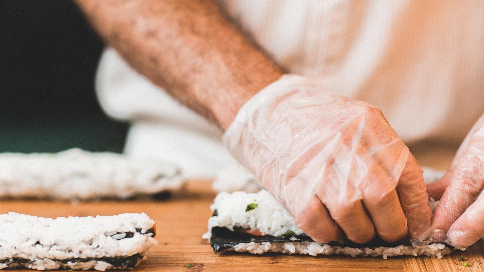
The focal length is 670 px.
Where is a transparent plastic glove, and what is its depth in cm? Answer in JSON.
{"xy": [330, 163], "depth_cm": 46.4}
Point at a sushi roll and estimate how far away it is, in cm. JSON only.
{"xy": [284, 232], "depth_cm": 50.8}
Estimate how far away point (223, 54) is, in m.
0.634
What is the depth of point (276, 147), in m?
0.499
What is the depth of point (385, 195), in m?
0.446
